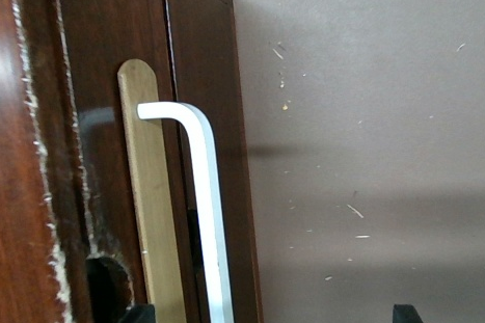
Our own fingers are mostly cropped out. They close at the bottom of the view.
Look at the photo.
Cam-frame end effector up/down to face the handle near x=194, y=120	up
left or right from the gripper to the handle near x=194, y=120	left
depth reading for the handle near x=194, y=120 (inches)	7.2
